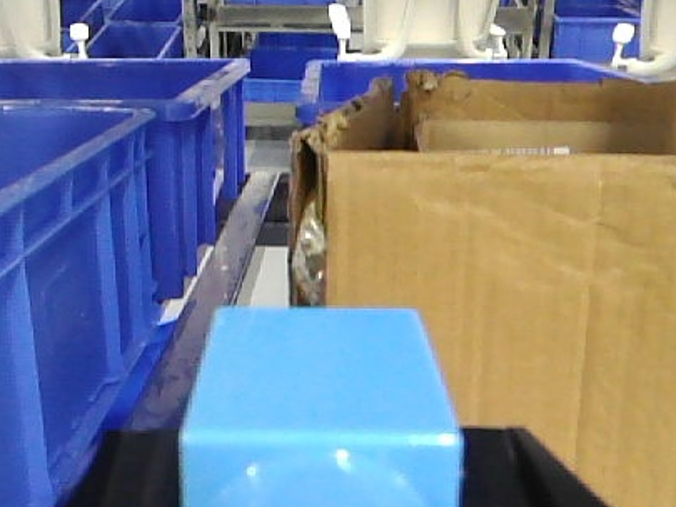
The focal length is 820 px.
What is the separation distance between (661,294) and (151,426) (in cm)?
27.3

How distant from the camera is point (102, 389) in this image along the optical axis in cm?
51.8

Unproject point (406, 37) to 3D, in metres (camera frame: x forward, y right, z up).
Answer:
(2.243, 0.183, 0.582)

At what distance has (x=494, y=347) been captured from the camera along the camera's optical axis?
1.139 feet

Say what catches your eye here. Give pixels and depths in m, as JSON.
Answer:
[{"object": "light blue block", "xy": [321, 386], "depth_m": 0.098}, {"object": "open cardboard box", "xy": [576, 326], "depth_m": 0.340}]

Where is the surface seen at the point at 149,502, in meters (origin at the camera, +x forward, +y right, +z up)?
(0.095, -0.022, -0.029)

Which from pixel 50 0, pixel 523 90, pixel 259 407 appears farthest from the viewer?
pixel 50 0

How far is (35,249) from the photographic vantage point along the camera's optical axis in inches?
15.21

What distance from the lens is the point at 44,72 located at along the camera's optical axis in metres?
1.005

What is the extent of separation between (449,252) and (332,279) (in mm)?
50

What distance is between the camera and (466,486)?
0.335 feet

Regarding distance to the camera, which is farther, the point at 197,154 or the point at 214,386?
the point at 197,154

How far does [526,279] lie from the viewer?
0.338 meters

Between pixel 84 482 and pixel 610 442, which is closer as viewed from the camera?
pixel 84 482

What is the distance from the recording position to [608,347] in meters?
0.340

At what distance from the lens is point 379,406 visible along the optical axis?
0.095m

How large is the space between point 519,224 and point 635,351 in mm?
70

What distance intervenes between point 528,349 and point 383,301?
0.063 meters
